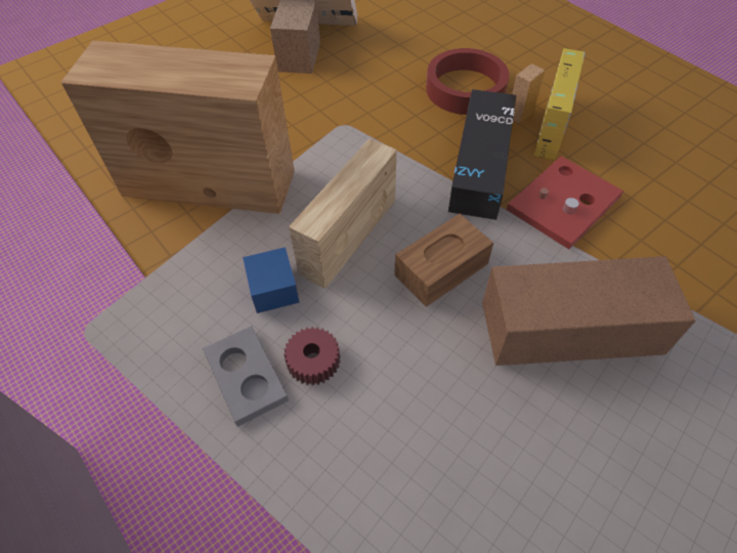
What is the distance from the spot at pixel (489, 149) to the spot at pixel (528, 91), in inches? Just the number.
3.8
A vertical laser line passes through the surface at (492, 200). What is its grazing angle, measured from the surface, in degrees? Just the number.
0
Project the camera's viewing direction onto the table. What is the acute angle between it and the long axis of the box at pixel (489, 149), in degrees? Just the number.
14
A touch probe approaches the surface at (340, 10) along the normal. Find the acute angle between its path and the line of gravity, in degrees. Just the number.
53
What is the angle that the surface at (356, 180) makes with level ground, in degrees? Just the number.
0
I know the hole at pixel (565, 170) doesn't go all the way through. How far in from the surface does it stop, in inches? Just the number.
0.2
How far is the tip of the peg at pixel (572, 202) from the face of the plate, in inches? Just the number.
0.4
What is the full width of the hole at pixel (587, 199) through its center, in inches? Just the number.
0.6
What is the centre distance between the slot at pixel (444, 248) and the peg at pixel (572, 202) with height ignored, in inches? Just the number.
5.6
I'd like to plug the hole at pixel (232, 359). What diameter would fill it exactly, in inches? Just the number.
0.9
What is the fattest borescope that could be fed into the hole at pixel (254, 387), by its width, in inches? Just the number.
0.9
